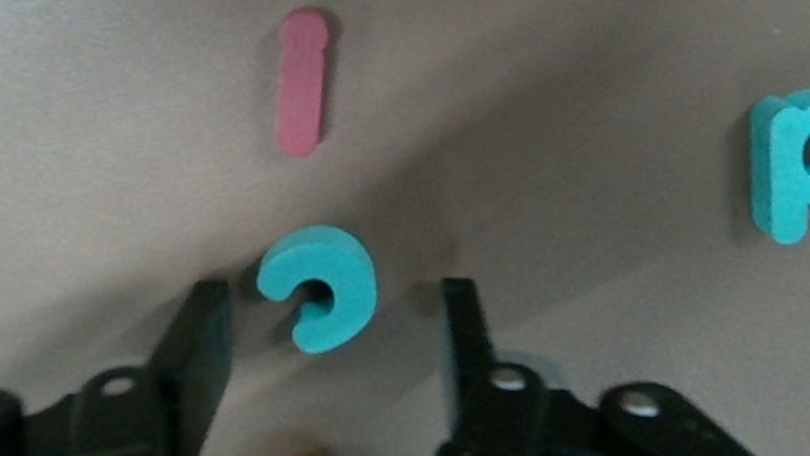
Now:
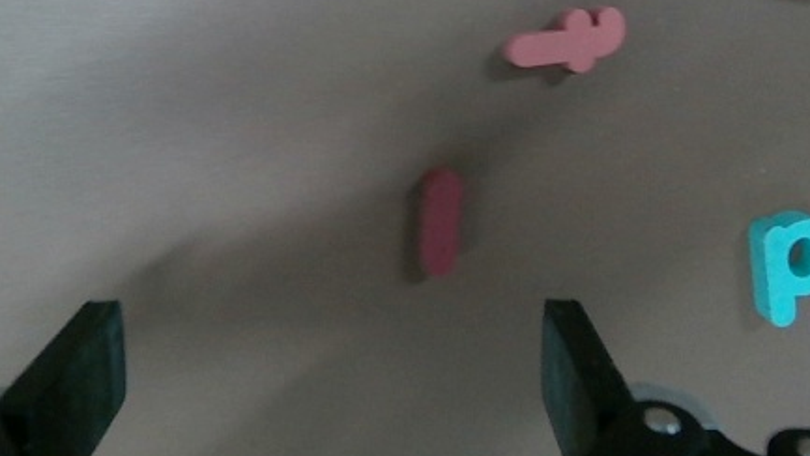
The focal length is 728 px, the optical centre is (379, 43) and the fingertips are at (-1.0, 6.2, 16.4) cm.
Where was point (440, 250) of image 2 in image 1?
[298, 121]
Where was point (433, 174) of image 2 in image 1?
[294, 16]
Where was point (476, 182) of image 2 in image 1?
[359, 32]
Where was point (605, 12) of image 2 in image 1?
out of view
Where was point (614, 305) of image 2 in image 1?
[550, 212]
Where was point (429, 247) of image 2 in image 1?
[284, 117]
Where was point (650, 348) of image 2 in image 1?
[596, 272]
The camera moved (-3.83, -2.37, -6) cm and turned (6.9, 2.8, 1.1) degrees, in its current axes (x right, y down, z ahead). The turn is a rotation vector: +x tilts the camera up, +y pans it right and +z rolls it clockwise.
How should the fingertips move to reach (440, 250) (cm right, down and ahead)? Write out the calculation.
In image 1: (298, 121)
Lens distortion: small
Without the rotation = (298, 121) rotated by (-6.9, -2.8, -1.1) degrees = (262, 214)
Parallax in x = 262 - 440 = -178 px
Pixels from centre = 262 - 379 = -117 px
Depth = (focal length * move right - pixels from centre * move ahead) / parallax = (728 * (-3.83) - (-117) * (-6)) / (-178) = (-2788.24 - 702) / (-178) = -3490.24 / (-178) = 19.6 cm
Right of the camera = (x - centre x) * depth / focal length = (440 - 379) * 19.6 / 728 = 1.6 cm
Down from the camera = (y - centre y) * depth / focal length = (250 - 43) * 19.6 / 728 = 5.6 cm
From the fingertips = (right, down, depth) - fingertips = (1.6, 5.6, 19.6) - (-1.0, 6.2, 16.4) = (2.6, -0.6, 3.2) cm
Would closing now pinch that exact spot? no
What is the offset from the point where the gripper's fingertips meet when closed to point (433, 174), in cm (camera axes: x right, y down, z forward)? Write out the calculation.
In image 1: (294, 16)
Lens distortion: small
Without the rotation = (294, 16) rotated by (-6.9, -2.8, -1.1) degrees = (258, 106)
Parallax in x = 258 - 433 = -175 px
Pixels from centre = 258 - 379 = -121 px
Depth = (focal length * move right - pixels from centre * move ahead) / parallax = (728 * (-3.83) - (-121) * (-6)) / (-175) = (-2788.24 - 726) / (-175) = -3514.24 / (-175) = 20.1 cm
Right of the camera = (x - centre x) * depth / focal length = (433 - 379) * 20.1 / 728 = 1.5 cm
Down from the camera = (y - centre y) * depth / focal length = (174 - 43) * 20.1 / 728 = 3.6 cm
From the fingertips = (right, down, depth) - fingertips = (1.5, 3.6, 20.1) - (-1.0, 6.2, 16.4) = (2.5, -2.6, 3.7) cm
Would closing now pinch that exact spot? no
